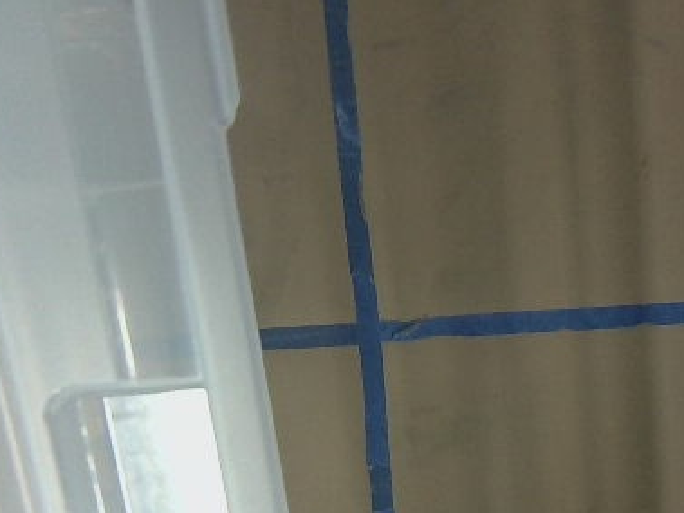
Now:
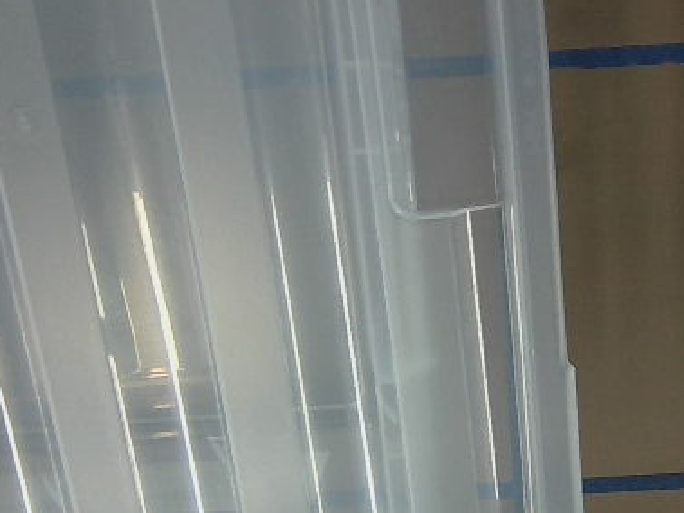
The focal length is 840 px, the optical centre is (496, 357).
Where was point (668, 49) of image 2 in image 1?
[565, 315]
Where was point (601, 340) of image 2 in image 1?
out of view
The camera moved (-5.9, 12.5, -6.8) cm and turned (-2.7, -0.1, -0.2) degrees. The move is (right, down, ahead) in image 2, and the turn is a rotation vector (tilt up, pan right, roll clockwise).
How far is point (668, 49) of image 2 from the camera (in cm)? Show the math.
Same point in image 1: (565, 315)
Lens distortion: small
Corrected for the turn = (565, 315) rotated by (2.7, 0.1, 0.2) degrees = (567, 275)
Shift in y = 275 - 49 = 226 px
Pixels from centre = 275 - 357 = -82 px
Depth = (focal length * move down - pixels from centre * move ahead) / shift = (840 * 12.5 - (-82) * (-6.8)) / 226 = (10500 - 557.6) / 226 = 9942.4 / 226 = 44.0 cm
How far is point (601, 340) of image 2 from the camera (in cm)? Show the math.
Same point in image 1: out of view, so can't triangulate
Depth ~ 47.9 cm
